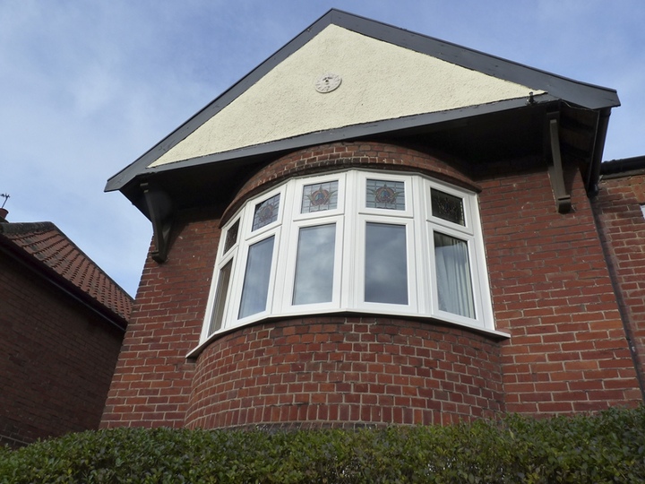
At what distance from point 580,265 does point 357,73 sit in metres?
3.94

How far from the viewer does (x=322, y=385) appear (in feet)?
17.7

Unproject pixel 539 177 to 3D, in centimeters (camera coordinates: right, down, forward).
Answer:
(269, -79, 697)

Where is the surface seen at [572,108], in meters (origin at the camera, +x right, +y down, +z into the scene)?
(2.79, -1.48, 6.27)

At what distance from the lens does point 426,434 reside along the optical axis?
3725 mm

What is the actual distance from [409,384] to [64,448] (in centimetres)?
300

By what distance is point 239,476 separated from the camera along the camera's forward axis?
366cm

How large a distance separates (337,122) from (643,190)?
157 inches

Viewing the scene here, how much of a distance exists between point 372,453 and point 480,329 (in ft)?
8.90

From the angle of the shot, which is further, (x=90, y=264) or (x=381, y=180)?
(x=90, y=264)

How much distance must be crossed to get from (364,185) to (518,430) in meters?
3.73

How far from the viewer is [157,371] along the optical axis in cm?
701

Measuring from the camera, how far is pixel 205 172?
787 cm

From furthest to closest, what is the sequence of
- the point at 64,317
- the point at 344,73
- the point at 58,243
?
the point at 58,243
the point at 64,317
the point at 344,73

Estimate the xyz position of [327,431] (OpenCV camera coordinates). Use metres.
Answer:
(0.04, 1.42, 4.21)

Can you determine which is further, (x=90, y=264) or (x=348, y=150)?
(x=90, y=264)

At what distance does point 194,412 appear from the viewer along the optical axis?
6.24 metres

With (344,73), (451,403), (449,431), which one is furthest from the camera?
(344,73)

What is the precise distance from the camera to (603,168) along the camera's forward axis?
734cm

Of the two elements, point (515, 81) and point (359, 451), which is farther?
point (515, 81)

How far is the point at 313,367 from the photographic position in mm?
5520

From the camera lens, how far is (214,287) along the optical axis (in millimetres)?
7445

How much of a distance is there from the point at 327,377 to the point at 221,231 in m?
3.34
